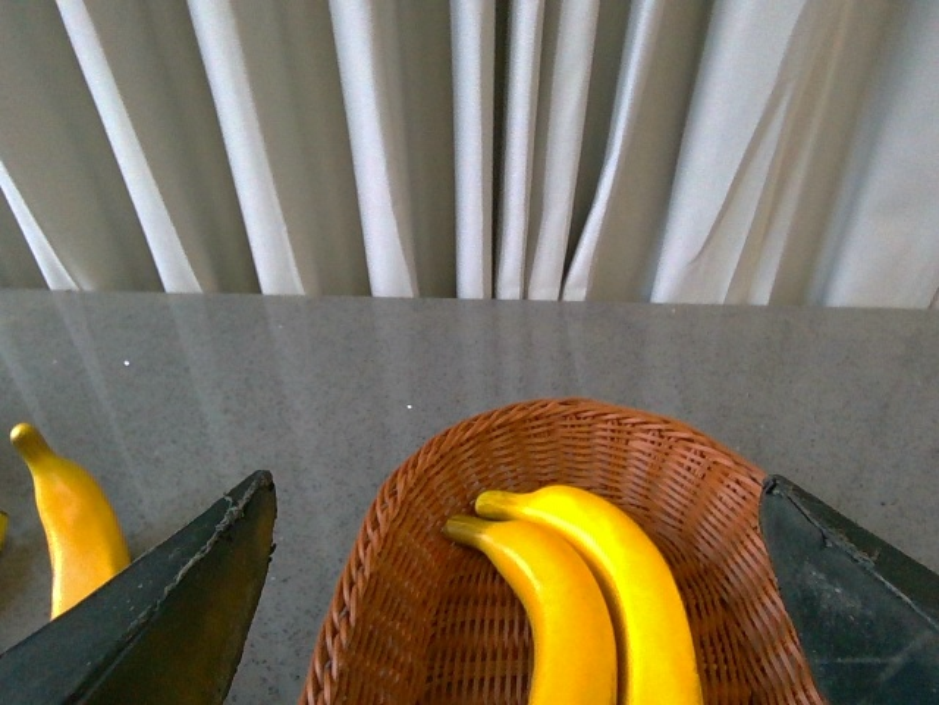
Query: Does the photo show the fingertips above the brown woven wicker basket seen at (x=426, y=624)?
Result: Yes.
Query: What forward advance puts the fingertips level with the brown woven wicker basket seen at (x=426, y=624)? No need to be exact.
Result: 12 cm.
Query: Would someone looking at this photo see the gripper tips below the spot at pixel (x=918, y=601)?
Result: No.
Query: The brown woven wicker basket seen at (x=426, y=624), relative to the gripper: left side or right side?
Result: Left.
